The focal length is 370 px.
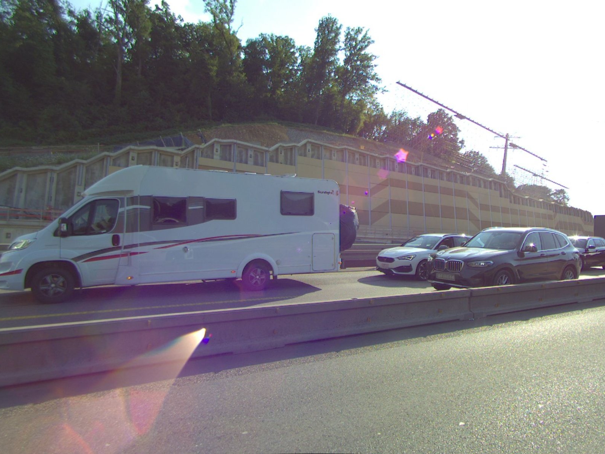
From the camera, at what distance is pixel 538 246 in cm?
861

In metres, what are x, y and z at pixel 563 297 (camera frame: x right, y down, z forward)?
(5.79, 1.49, 8.01)

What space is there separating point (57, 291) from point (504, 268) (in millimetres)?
9234

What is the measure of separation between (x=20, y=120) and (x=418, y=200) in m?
69.2

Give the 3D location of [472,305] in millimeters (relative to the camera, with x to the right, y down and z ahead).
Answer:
(3074, 1356, 6603)

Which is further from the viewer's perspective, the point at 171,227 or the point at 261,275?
the point at 261,275

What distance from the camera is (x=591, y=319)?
6367 millimetres

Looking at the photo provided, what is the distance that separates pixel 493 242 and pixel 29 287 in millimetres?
11800

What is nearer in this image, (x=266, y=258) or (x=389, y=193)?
(x=266, y=258)

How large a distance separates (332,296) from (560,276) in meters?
5.18

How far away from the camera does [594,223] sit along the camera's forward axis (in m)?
27.1

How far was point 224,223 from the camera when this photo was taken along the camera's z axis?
8.62 meters

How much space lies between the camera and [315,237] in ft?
31.9

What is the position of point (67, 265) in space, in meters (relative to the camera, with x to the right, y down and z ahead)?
(-4.69, 0.73, 7.66)

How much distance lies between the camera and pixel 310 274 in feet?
37.9

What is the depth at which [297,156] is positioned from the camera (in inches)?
2261

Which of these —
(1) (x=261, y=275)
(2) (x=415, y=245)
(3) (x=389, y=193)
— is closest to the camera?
(1) (x=261, y=275)

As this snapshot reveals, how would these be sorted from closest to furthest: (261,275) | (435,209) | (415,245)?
(261,275) < (415,245) < (435,209)

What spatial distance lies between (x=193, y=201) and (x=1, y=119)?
69.8 metres

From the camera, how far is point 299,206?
9646mm

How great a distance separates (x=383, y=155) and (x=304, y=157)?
17927 millimetres

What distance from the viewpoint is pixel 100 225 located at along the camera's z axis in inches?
298

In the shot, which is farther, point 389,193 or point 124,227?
point 389,193
